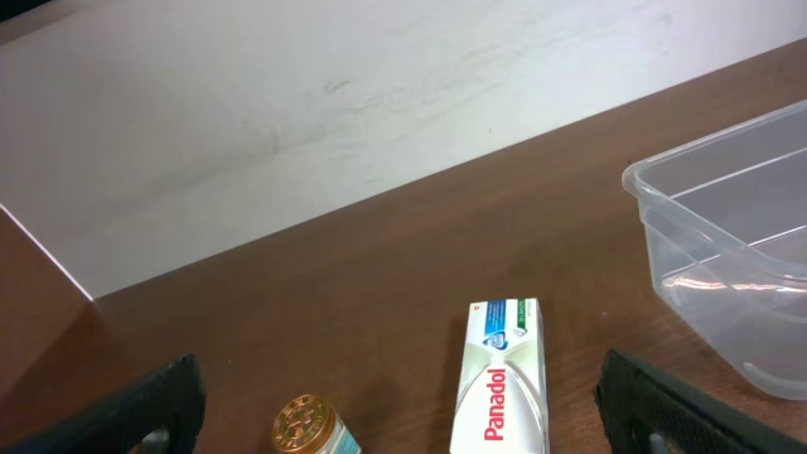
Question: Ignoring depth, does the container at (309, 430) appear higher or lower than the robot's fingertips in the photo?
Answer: lower

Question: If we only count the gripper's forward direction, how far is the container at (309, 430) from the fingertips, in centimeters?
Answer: ~8.5 centimeters

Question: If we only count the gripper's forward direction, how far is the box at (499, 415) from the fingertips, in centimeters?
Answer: ~9.2 centimeters

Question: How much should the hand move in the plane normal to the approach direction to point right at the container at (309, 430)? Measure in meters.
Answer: 0.052 meters to the left and 0.131 meters down

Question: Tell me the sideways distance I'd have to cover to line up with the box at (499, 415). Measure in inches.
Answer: 2.2 inches to the right

